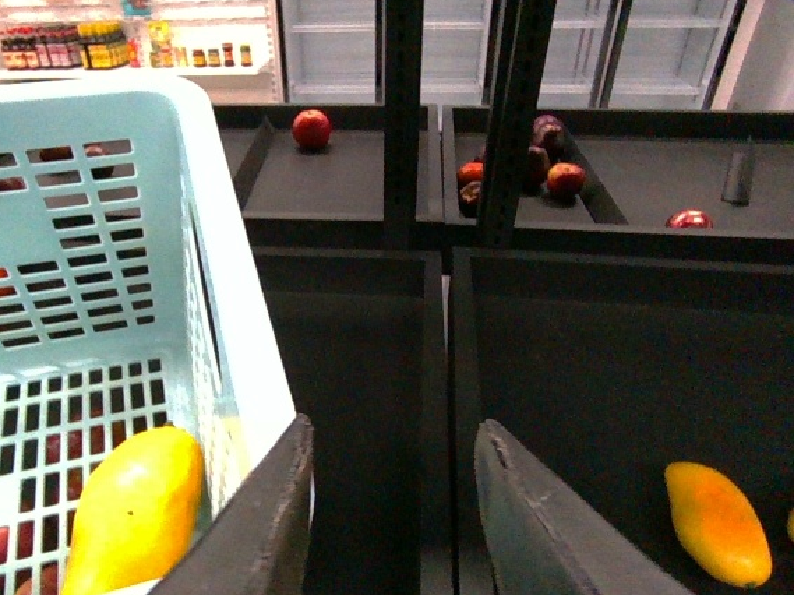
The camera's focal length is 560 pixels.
To widen the gap between the oblong orange-yellow fruit @ (717, 523) and the lone red apple by nudging only the lone red apple, which side of the lone red apple do you touch, right or left, in the camera's view?
Answer:
right
In a depth map coloured red for near and blue for far, would the lone red apple be bluer than the oblong orange-yellow fruit @ (717, 523)?
Answer:
yes
Reading the photo right to left like a line of Arabic text, do you come to the oblong orange-yellow fruit @ (717, 523) after or before the photo's centre?
Answer:
before
Someone ordered these by distance from the lens, farthest first: the oblong orange-yellow fruit @ (717, 523), then the lone red apple. Is that correct or wrong?
Answer:
wrong
